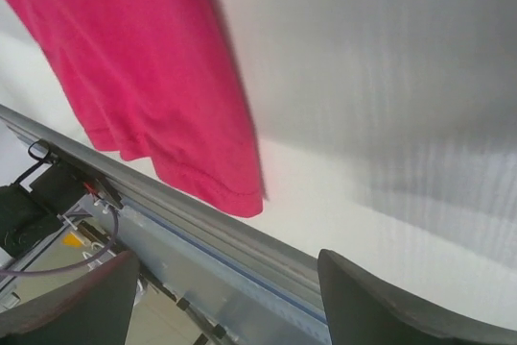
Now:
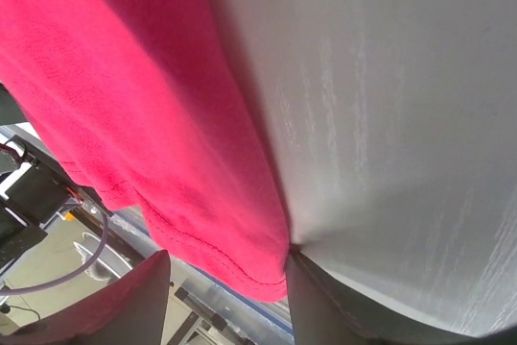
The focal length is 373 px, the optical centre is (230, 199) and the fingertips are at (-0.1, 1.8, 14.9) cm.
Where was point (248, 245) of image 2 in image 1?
[227, 158]
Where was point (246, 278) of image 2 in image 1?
[227, 191]
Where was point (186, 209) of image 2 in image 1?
[183, 141]
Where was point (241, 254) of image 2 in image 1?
[222, 169]
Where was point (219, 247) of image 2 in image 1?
[207, 171]
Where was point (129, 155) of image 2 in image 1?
[143, 99]
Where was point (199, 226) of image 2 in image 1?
[192, 155]
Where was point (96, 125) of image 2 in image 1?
[120, 70]
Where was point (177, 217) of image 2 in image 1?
[177, 150]
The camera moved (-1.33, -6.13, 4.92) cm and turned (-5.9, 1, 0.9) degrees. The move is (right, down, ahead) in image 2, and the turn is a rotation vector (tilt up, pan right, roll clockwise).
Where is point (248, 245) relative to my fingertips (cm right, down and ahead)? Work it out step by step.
In image 1: (227, 158)
Lens distortion: small
Without the rotation = (227, 158) rotated by (5.9, -1, -0.9) degrees = (219, 119)
Disparity in y = 119 - 245 = -126 px
Pixels from centre = 119 - 199 = -80 px
Depth = (focal length * move down - pixels from centre * move ahead) / disparity = (373 * (-6.13) - (-80) * 4.92) / (-126) = (-2286.49 - (-393.6)) / (-126) = -1892.89 / (-126) = 15.0 cm
Right of the camera = (x - centre x) * depth / focal length = (248 - 230) * 15.0 / 373 = 0.7 cm
Down from the camera = (y - centre y) * depth / focal length = (245 - 199) * 15.0 / 373 = 1.8 cm
From the fingertips = (right, down, depth) - fingertips = (0.7, 1.8, 15.0) - (-0.1, 1.8, 14.9) = (0.8, 0.0, 0.1) cm
Is that point where the fingertips would close? yes
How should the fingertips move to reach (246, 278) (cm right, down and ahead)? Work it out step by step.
In image 1: (227, 191)
Lens distortion: small
Without the rotation = (227, 191) rotated by (5.9, -1, -0.9) degrees = (220, 152)
Disparity in y = 152 - 278 = -126 px
Pixels from centre = 152 - 199 = -47 px
Depth = (focal length * move down - pixels from centre * move ahead) / disparity = (373 * (-6.13) - (-47) * 4.92) / (-126) = (-2286.49 - (-231.24)) / (-126) = -2055.25 / (-126) = 16.3 cm
Right of the camera = (x - centre x) * depth / focal length = (246 - 230) * 16.3 / 373 = 0.7 cm
Down from the camera = (y - centre y) * depth / focal length = (278 - 199) * 16.3 / 373 = 3.5 cm
From the fingertips = (right, down, depth) - fingertips = (0.7, 3.5, 16.3) - (-0.1, 1.8, 14.9) = (0.8, 1.7, 1.4) cm
Is that point where the fingertips would close? no
